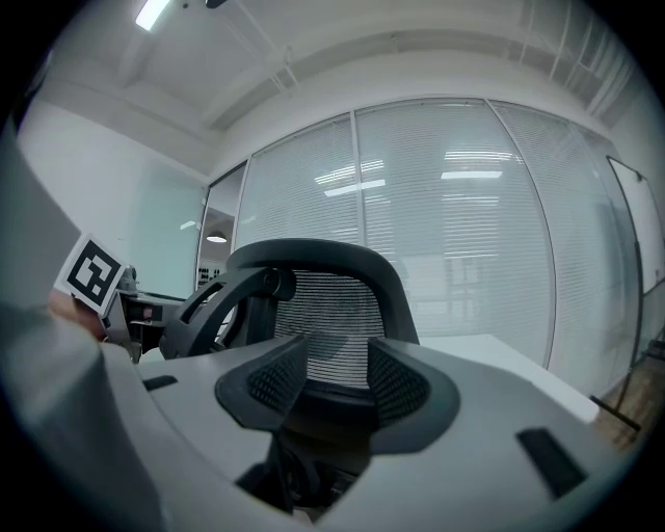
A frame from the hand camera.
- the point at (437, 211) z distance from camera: 68.5 centimeters
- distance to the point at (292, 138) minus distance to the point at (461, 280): 53.4 centimeters
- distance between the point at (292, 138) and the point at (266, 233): 89.0 centimeters
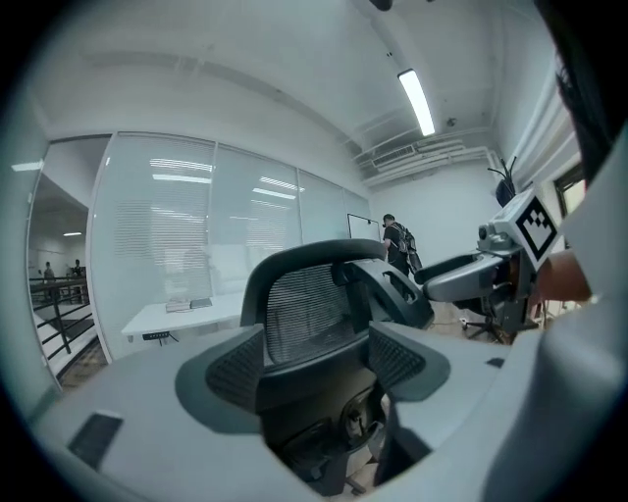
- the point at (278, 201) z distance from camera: 167.7 centimeters
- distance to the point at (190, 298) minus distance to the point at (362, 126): -119.0 centimeters
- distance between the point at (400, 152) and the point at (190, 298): 381.5 centimeters
